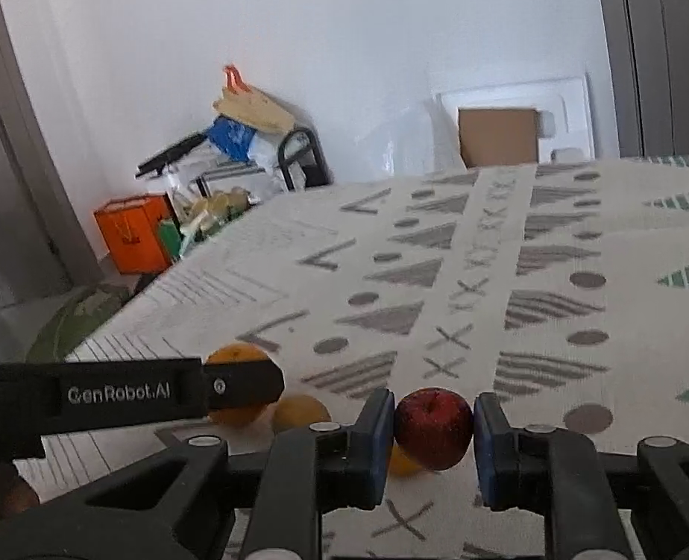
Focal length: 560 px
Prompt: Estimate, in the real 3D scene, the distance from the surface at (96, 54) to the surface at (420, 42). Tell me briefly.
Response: Best guess: 147.4 cm.

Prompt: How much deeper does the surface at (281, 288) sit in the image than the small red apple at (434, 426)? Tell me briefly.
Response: 24.4 cm, approximately.

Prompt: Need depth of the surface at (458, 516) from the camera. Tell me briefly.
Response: Depth: 17.9 cm.

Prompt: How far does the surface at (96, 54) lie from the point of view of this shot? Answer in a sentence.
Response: That's 213.5 cm.

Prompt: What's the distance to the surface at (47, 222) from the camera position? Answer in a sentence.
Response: It's roughly 252.4 cm from the lens.

